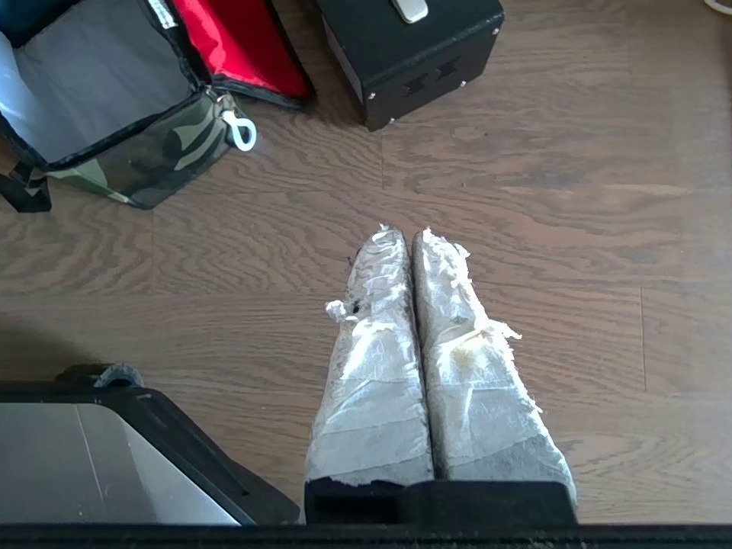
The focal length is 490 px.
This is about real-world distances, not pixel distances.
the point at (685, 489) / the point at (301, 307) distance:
51.7 cm
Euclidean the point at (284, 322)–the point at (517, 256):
30.2 cm
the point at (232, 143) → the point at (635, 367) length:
57.2 cm
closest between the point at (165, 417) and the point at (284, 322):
The point at (165, 417)
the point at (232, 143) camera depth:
63.1 cm
